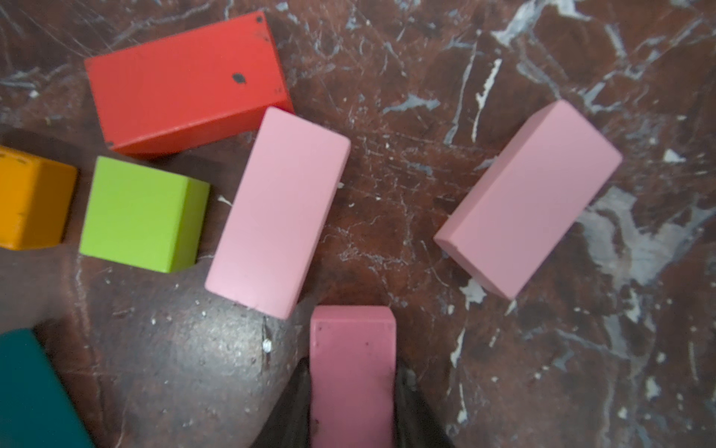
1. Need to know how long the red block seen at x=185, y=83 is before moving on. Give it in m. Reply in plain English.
The true length of the red block seen at x=185, y=83, not its pixel size, is 0.060m.
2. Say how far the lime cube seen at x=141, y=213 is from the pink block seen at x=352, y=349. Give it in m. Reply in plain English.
In the real scene, the lime cube seen at x=141, y=213 and the pink block seen at x=352, y=349 are separated by 0.080m, point to point.
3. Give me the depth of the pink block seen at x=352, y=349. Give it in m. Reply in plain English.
Relative to the camera, the pink block seen at x=352, y=349 sits at a depth of 0.084m.
